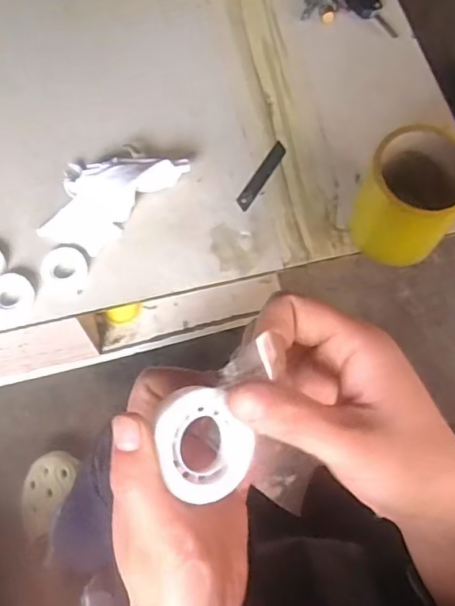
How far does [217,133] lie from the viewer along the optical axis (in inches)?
25.53

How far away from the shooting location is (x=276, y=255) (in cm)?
58.8

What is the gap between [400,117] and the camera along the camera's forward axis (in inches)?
25.24

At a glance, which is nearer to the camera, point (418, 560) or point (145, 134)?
point (418, 560)

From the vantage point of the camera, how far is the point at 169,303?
922 millimetres

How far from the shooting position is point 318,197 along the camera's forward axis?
2.013 ft

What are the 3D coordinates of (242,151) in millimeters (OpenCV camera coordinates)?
(17, -172, 639)

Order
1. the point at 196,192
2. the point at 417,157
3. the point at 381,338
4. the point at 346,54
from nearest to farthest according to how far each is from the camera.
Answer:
the point at 381,338
the point at 417,157
the point at 196,192
the point at 346,54

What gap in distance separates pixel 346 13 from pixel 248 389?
0.629 m

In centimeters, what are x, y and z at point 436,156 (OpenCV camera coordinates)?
(19.9, -13.9, 53.7)

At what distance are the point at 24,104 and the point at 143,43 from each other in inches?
6.52

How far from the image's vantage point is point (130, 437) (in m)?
0.216

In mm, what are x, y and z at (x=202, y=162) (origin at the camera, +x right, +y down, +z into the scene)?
(-28, -159, 635)

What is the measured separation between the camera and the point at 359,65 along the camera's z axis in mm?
674

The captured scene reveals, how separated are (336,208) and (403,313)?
430 mm

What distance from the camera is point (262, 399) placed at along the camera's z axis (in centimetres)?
22.3

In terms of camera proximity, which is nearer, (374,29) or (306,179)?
(306,179)

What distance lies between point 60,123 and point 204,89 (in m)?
0.175

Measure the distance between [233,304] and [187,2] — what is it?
1.439 ft

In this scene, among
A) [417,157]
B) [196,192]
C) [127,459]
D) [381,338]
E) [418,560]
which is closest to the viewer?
[127,459]

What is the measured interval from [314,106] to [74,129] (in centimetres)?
28.3

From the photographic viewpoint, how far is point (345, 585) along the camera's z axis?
0.444 metres

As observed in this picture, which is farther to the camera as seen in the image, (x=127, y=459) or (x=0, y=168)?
(x=0, y=168)
